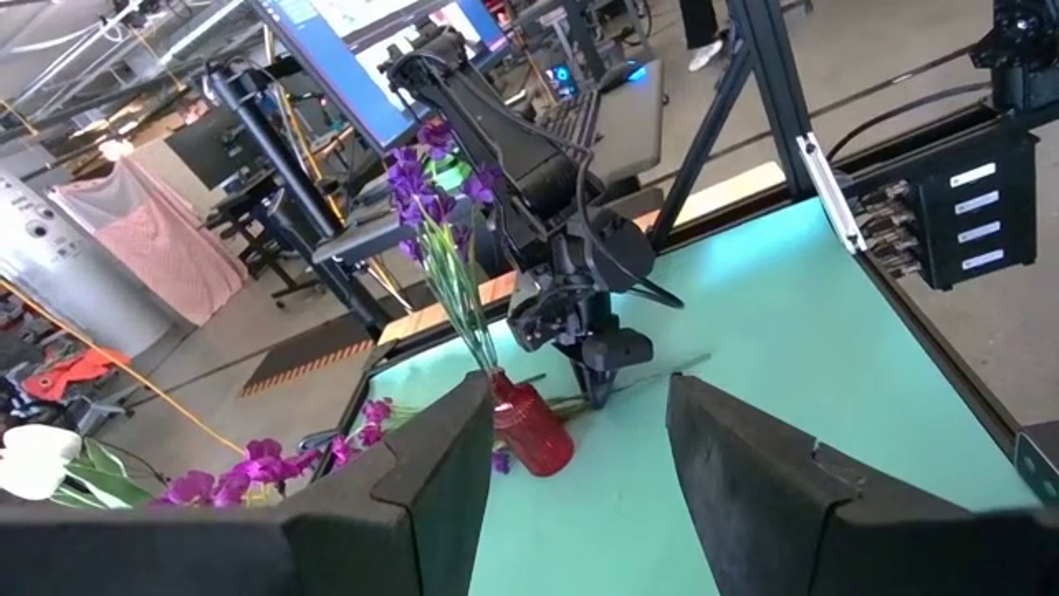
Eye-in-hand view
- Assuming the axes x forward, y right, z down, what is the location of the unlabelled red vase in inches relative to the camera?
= [21.0, -0.1, 4.9]
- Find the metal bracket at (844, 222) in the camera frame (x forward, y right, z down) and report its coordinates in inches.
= [23.6, 13.8, -3.6]
